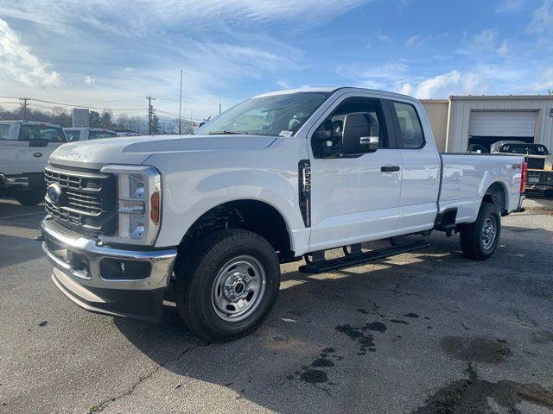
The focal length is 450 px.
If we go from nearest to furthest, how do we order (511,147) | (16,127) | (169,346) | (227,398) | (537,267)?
(227,398), (169,346), (537,267), (16,127), (511,147)

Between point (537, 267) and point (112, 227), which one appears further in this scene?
point (537, 267)

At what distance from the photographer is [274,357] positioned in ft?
11.4

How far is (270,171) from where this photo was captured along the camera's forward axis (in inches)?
148

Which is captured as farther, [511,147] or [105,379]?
[511,147]

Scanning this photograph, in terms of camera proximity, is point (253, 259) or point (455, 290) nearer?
point (253, 259)

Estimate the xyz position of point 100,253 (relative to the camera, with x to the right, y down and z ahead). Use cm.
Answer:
(-123, 32, 317)

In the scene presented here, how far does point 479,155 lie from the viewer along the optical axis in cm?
641

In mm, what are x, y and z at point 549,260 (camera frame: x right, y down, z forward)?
(4118, 803, 6832)

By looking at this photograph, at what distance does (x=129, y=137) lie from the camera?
13.1 ft

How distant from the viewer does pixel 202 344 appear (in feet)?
12.0

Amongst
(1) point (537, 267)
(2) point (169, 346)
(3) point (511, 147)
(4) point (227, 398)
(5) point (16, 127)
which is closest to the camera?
(4) point (227, 398)

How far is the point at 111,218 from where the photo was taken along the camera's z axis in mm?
3201

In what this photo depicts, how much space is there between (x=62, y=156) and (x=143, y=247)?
1270 millimetres

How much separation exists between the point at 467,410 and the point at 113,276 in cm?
249

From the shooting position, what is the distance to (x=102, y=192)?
10.6 feet

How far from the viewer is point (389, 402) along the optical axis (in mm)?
2900

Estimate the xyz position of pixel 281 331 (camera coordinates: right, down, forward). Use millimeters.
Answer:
(42, 1094, 3965)

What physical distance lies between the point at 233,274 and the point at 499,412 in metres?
2.07

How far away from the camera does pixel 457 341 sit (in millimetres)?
3828

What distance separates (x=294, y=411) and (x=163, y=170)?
180 cm

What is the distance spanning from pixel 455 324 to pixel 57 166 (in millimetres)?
3836

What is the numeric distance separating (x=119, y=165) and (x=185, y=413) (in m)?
1.70
